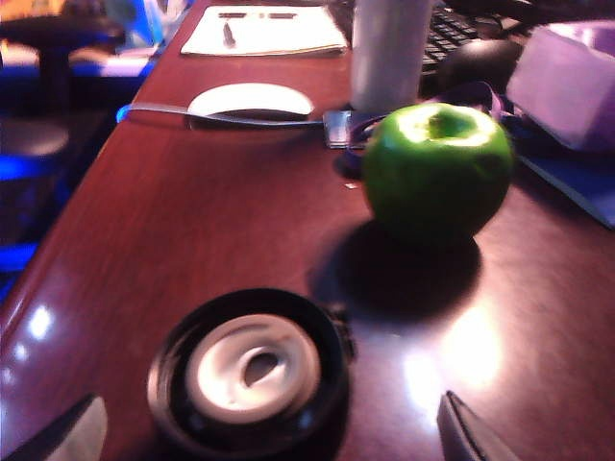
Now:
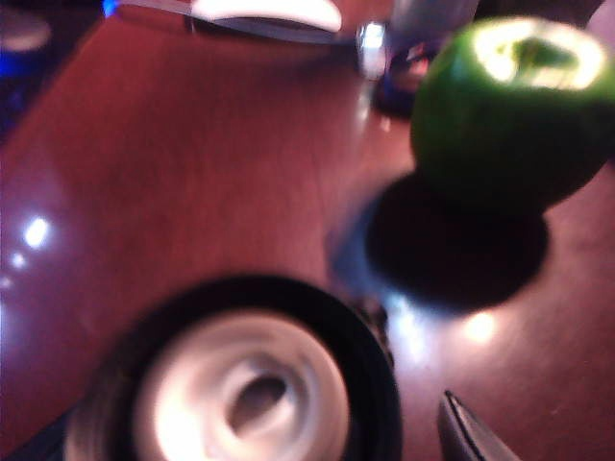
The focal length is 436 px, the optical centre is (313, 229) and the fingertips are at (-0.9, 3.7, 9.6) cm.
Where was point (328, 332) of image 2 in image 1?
[303, 322]
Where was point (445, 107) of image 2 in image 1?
[381, 169]
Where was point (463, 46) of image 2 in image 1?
[391, 126]
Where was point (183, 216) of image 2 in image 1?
[197, 269]
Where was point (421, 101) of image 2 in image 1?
[367, 166]
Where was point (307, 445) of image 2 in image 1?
[291, 387]
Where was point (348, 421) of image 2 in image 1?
[316, 374]
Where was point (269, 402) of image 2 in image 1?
[267, 368]
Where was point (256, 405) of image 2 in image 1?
[259, 370]
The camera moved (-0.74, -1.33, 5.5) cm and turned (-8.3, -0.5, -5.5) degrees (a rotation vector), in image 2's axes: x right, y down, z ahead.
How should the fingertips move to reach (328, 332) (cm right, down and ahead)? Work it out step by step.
Same point in image 1: (303, 322)
Lens distortion: small
With the camera's turn undone = (303, 322) rotated by (8.3, 0.5, 5.5) degrees = (301, 256)
Disparity in y = 256 - 332 = -76 px
Pixels from centre = 256 - 229 = 27 px
Depth = (focal length * move down - pixels from centre * move ahead) / disparity = (436 * (-1.33) - 27 * 5.5) / (-76) = (-579.88 - 148.5) / (-76) = -728.38 / (-76) = 9.6 cm
Right of the camera = (x - centre x) * depth / focal length = (328 - 313) * 9.6 / 436 = 0.3 cm
Down from the camera = (y - centre y) * depth / focal length = (332 - 229) * 9.6 / 436 = 2.3 cm
From the fingertips = (right, down, depth) - fingertips = (0.3, 2.3, 9.6) - (-0.9, 3.7, 9.6) = (1.2, -1.4, 0.0) cm
Between the fingers? maybe
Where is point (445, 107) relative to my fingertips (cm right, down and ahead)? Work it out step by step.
Same point in image 1: (381, 169)
Lens distortion: small
With the camera's turn undone = (381, 169) rotated by (8.3, 0.5, 5.5) degrees = (396, 110)
Disparity in x = 396 - 445 = -49 px
Pixels from centre = 396 - 313 = 83 px
Depth = (focal length * move right - pixels from centre * move ahead) / disparity = (436 * (-0.74) - 83 * 5.5) / (-49) = (-322.64 - 456.5) / (-49) = -779.14 / (-49) = 15.9 cm
Right of the camera = (x - centre x) * depth / focal length = (445 - 313) * 15.9 / 436 = 4.8 cm
Down from the camera = (y - centre y) * depth / focal length = (107 - 229) * 15.9 / 436 = -4.4 cm
From the fingertips = (right, down, depth) - fingertips = (4.8, -4.4, 15.9) - (-0.9, 3.7, 9.6) = (5.7, -8.1, 6.3) cm
Between the fingers? no
